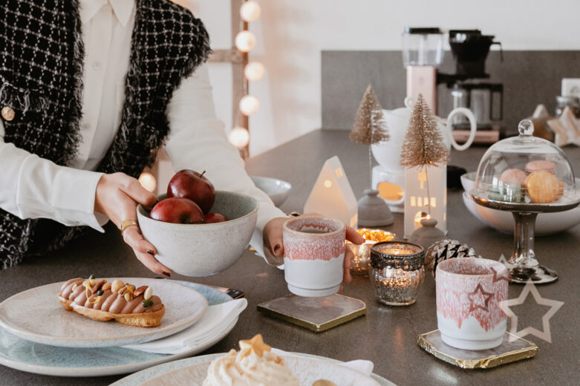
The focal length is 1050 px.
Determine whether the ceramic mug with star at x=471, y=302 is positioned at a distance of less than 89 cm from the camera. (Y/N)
N.
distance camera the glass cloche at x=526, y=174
Around 138 cm.
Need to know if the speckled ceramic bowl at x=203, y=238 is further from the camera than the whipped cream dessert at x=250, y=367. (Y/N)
Y.
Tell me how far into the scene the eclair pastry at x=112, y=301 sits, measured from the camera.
120 cm from the camera.
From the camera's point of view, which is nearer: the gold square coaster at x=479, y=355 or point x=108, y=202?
the gold square coaster at x=479, y=355
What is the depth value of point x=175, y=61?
Depth: 165 cm.
